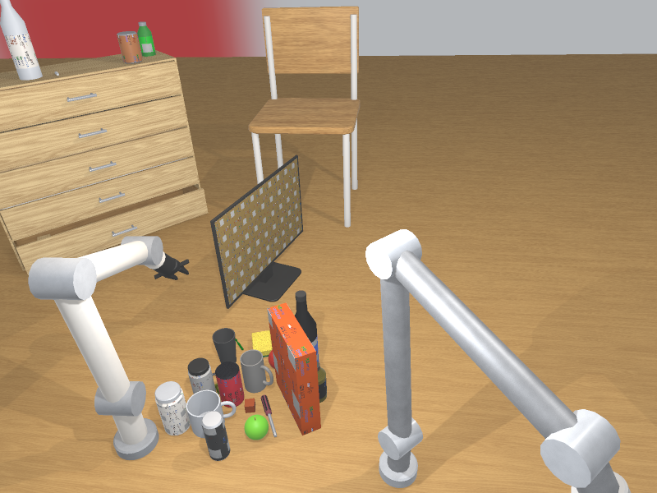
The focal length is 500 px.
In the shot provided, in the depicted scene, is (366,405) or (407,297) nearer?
(407,297)

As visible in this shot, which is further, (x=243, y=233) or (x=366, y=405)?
(x=243, y=233)

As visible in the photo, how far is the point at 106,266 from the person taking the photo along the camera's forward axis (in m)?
1.111

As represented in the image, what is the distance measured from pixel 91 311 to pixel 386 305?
0.609 meters

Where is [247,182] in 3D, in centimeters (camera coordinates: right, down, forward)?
(-43.3, -34.1, 265.8)

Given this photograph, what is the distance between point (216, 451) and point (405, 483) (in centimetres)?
46.8

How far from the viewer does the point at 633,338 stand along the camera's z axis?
5.174 ft

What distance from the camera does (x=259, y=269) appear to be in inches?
70.63

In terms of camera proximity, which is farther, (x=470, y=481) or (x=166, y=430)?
(x=166, y=430)

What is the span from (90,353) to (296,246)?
1.126 metres

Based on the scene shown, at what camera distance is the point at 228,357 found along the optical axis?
1.508m

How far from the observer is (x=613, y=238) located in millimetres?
2074

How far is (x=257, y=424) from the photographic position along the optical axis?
1284 millimetres

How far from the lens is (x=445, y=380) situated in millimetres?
1459

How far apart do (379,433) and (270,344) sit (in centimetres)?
53.6

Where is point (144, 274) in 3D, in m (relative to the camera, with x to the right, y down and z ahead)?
(-0.731, 0.112, 1.968)

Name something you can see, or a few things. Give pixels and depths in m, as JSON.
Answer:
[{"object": "jar", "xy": [200, 375], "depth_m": 1.325}, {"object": "screwdriver", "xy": [268, 412], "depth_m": 1.364}, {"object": "can", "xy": [230, 383], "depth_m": 1.347}, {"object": "monitor", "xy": [259, 237], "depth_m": 1.747}]

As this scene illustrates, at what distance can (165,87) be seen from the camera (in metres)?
2.053
